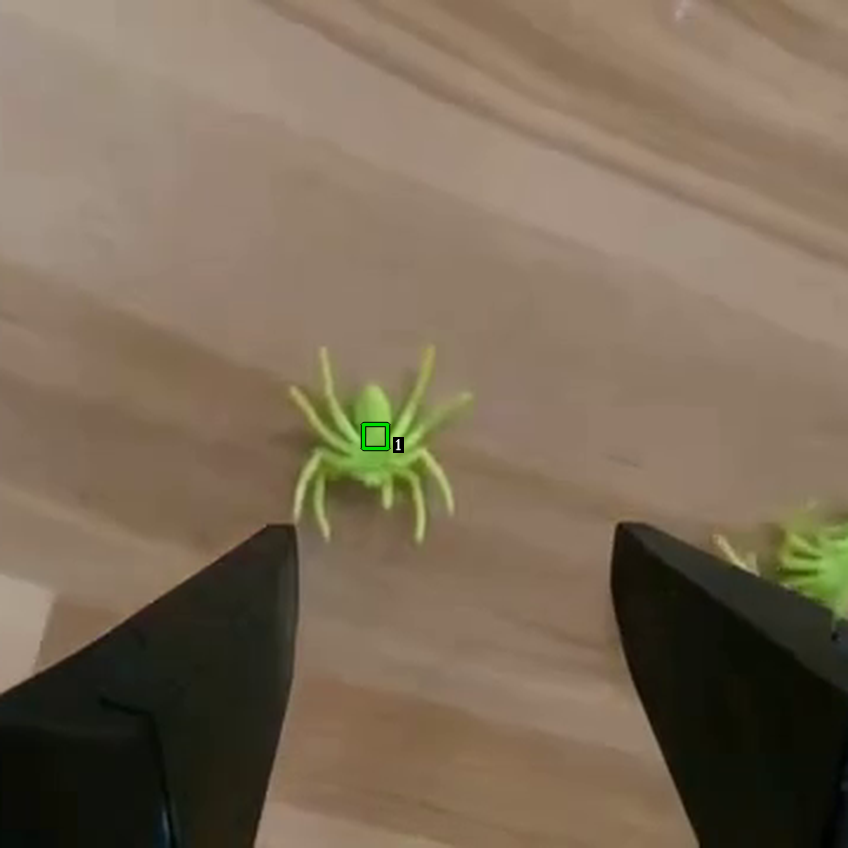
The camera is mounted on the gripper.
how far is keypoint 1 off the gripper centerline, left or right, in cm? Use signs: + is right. -1.4
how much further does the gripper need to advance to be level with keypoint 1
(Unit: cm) 2.4
